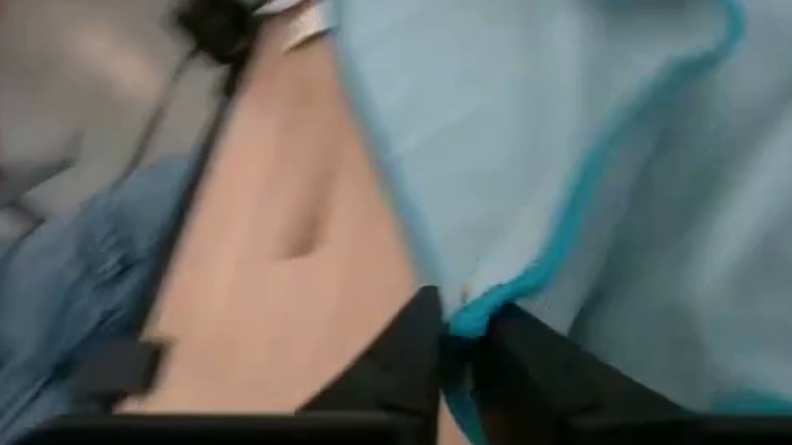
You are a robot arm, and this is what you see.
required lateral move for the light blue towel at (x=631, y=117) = Right
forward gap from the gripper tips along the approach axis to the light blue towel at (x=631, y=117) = 7.4 centimeters
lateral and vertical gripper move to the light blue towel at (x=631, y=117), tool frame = Right: 6.4 centimeters; up: 2.6 centimeters
